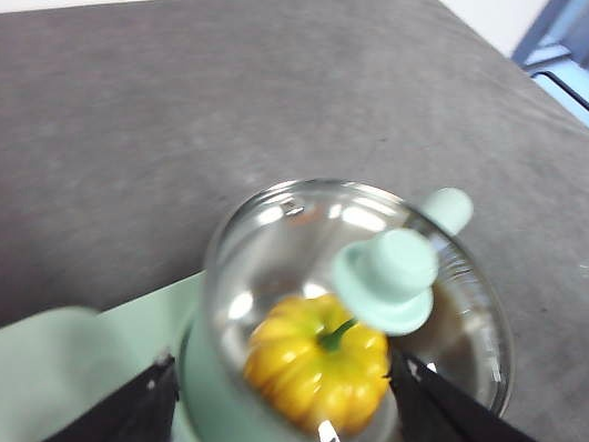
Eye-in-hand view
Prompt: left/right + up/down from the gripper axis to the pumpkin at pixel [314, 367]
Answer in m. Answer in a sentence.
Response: The gripper should go 0.013 m to the right and 0.077 m down.

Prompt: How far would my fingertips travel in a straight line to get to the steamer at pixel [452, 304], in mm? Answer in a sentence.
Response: From the fingertips, the distance to the steamer at pixel [452, 304] comes to 187 mm.

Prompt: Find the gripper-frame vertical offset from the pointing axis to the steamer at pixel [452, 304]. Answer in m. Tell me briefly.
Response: Go 0.059 m down.

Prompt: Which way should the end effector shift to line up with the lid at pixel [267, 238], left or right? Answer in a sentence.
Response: In the photo, the lid at pixel [267, 238] is found to the left of the gripper.

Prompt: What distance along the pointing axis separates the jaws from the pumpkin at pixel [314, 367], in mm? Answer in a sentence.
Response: In the pointing direction, the distance still to close between the jaws and the pumpkin at pixel [314, 367] is 117 mm.

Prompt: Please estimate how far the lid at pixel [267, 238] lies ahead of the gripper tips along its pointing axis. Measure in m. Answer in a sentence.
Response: The axial distance from the jaws to the lid at pixel [267, 238] is 0.144 m.

